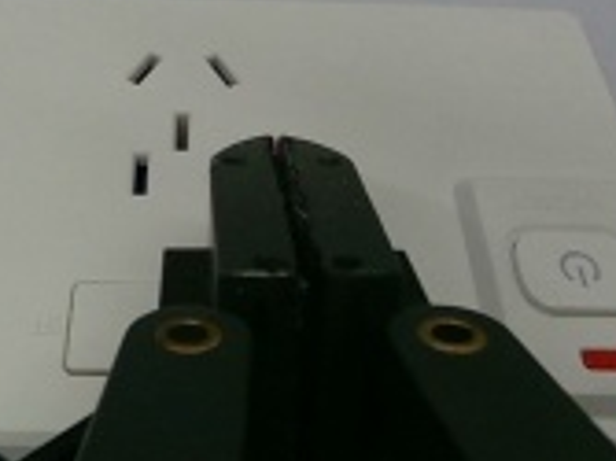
### Please tell me the depth of the spot at pixel 322,186 as seen from the camera.
0.091 m

### What distance is the spot at pixel 485,234 from the camera at?
0.125 m

### ok so the spot at pixel 245,278 and the power button @ 580,271, which one is further away from the camera in this shot
the power button @ 580,271

### What's the z-distance of the spot at pixel 278,175 from the camera?
0.097 m

### How much distance lies between the spot at pixel 569,459 and the power button @ 580,271, point to point?
0.065 m

### Work out how far the spot at pixel 289,75 is from the camera's viewpoint.
0.139 m

